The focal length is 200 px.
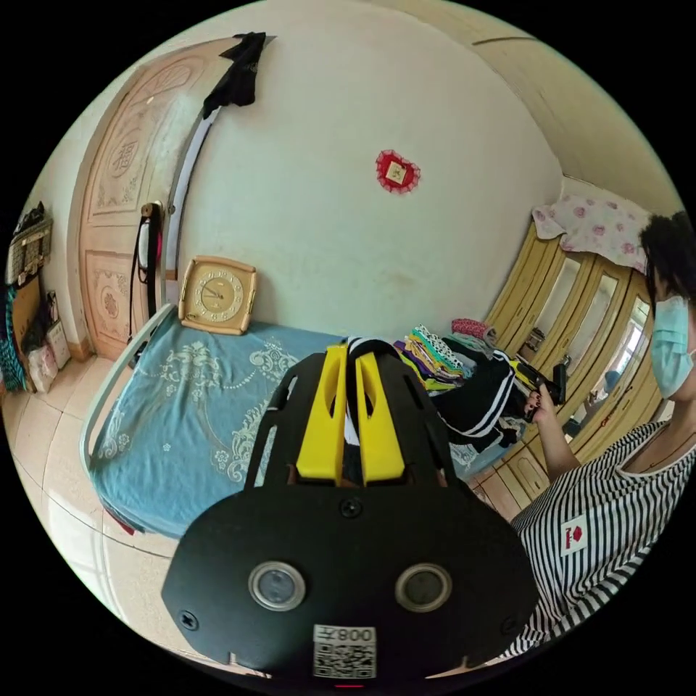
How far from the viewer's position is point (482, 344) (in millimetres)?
1357

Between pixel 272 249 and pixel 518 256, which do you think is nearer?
pixel 272 249

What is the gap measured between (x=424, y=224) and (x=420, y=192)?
207 millimetres

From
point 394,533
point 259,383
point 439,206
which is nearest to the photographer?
point 394,533

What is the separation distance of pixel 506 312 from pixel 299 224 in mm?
1871

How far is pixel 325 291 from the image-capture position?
116.1 cm

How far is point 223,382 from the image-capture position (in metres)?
0.70

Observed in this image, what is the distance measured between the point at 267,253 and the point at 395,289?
0.82m

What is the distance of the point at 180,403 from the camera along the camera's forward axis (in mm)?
538

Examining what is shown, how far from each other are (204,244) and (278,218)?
0.40 meters

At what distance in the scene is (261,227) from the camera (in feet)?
2.78

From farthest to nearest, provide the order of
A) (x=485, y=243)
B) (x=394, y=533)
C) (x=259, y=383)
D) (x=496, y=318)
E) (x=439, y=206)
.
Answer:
(x=496, y=318), (x=485, y=243), (x=439, y=206), (x=259, y=383), (x=394, y=533)

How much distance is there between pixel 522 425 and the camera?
1.16m

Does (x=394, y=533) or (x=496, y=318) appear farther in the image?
(x=496, y=318)

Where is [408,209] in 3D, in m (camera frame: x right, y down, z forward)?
(0.352, -0.851, 1.008)

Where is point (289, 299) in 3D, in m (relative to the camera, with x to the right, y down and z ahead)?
(-0.342, -0.302, 1.118)

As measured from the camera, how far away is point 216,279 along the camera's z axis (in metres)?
0.87

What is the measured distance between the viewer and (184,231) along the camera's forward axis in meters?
0.71

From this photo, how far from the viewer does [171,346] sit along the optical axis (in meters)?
0.70

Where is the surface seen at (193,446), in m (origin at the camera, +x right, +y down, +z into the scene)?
(-0.459, 0.277, 0.456)

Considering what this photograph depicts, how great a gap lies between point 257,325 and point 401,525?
1.19 metres

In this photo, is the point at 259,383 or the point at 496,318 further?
the point at 496,318

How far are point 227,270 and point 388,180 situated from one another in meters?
0.99
